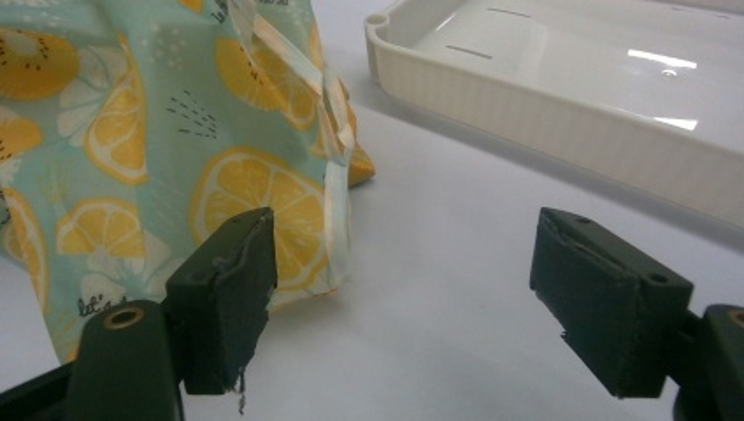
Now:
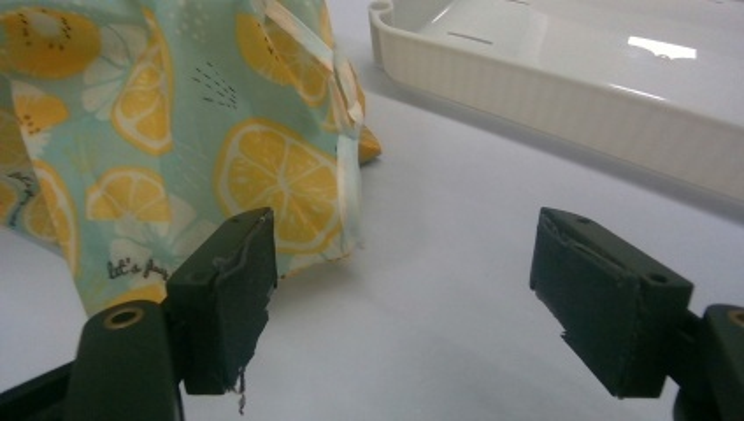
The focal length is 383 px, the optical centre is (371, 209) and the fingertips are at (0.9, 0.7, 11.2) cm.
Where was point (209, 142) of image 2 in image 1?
[185, 176]
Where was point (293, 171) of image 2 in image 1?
[278, 201]
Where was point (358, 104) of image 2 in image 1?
[349, 127]
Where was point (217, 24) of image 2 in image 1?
[195, 49]
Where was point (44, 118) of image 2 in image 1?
[17, 143]
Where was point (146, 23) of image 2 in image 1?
[122, 48]
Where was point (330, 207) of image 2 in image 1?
[316, 241]
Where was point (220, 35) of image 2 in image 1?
[198, 61]
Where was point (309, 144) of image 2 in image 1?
[296, 172]
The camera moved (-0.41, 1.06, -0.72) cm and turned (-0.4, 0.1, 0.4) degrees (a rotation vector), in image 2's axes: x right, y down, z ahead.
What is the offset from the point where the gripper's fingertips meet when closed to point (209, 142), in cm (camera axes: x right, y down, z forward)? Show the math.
Same point in image 1: (185, 176)
Lens distortion: small
Without the rotation = (185, 176) rotated by (0.4, -0.1, -0.4) degrees = (184, 175)
Parallax in y = 175 − 142 = 33 px
Pixels from centre = 175 − 209 = -34 px
Depth = (focal length × move down − pixels from centre × move ahead) ÷ parallax = (383 × 1.06 − (-34) × (-0.72)) ÷ 33 = (405.98 − 24.48) ÷ 33 = 381.5 ÷ 33 = 11.6 cm
Right of the camera = (x − centre x) × depth ÷ focal length = (209 − 371) × 11.6 ÷ 383 = -4.9 cm
Down from the camera = (y − centre y) × depth ÷ focal length = (142 − 209) × 11.6 ÷ 383 = -2.0 cm
From the fingertips = (right, down, depth) − fingertips = (-4.9, -2.0, 11.6) − (0.9, 0.7, 11.2) = (-5.8, -2.7, 0.4) cm
Between the fingers? no
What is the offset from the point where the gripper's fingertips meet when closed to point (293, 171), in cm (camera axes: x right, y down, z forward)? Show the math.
Same point in image 1: (278, 201)
Lens distortion: small
Without the rotation = (278, 201) rotated by (0.4, -0.1, -0.4) degrees = (277, 199)
Parallax in y = 199 − 171 = 28 px
Pixels from centre = 199 − 209 = -10 px
Depth = (focal length × move down − pixels from centre × move ahead) ÷ parallax = (383 × 1.06 − (-10) × (-0.72)) ÷ 28 = (405.98 − 7.2) ÷ 28 = 398.78 ÷ 28 = 14.2 cm
Right of the camera = (x − centre x) × depth ÷ focal length = (293 − 371) × 14.2 ÷ 383 = -2.9 cm
Down from the camera = (y − centre y) × depth ÷ focal length = (171 − 209) × 14.2 ÷ 383 = -1.4 cm
From the fingertips = (right, down, depth) − fingertips = (-2.9, -1.4, 14.2) − (0.9, 0.7, 11.2) = (-3.8, -2.1, 3.0) cm
Between the fingers? no
